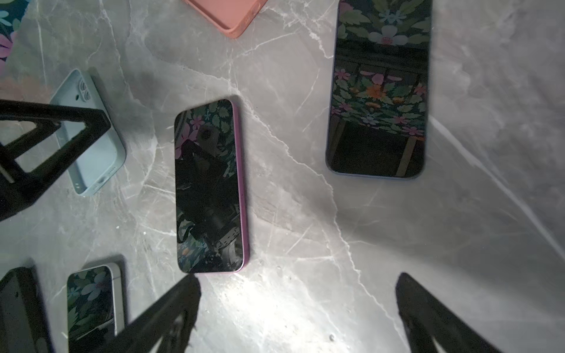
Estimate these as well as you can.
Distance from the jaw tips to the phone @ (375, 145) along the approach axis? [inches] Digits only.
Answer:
3.4
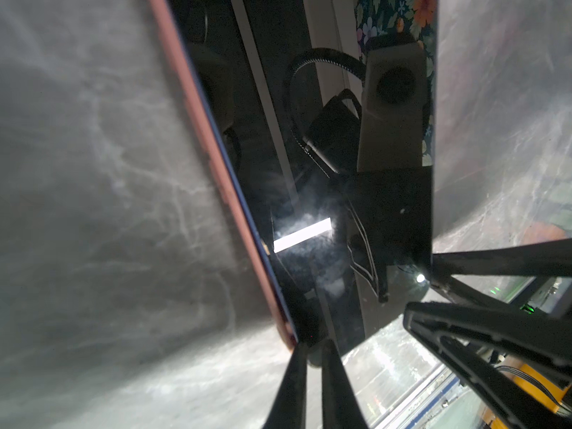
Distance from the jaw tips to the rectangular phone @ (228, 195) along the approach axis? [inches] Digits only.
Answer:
0.2
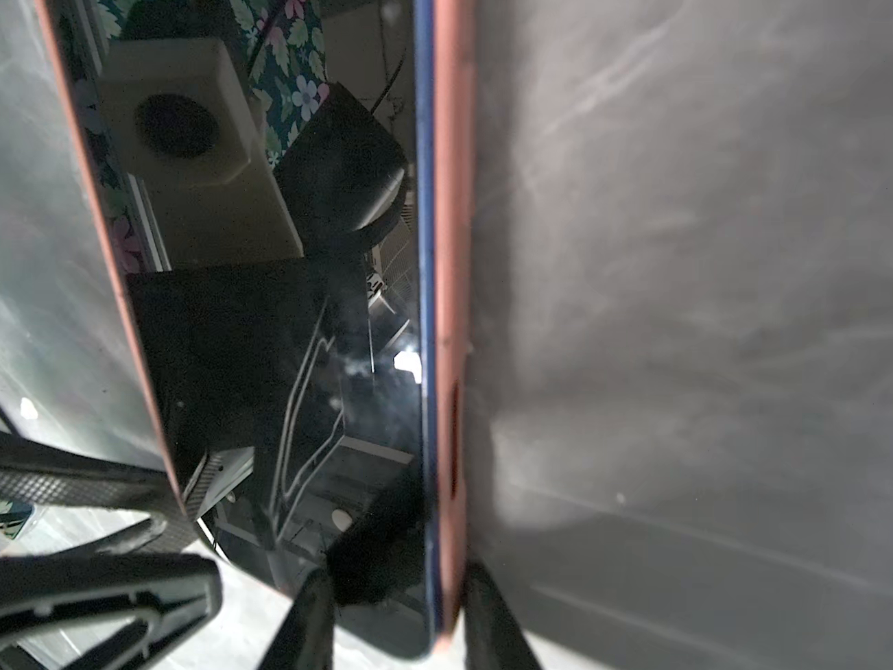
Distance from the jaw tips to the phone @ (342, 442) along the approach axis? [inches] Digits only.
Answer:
0.4
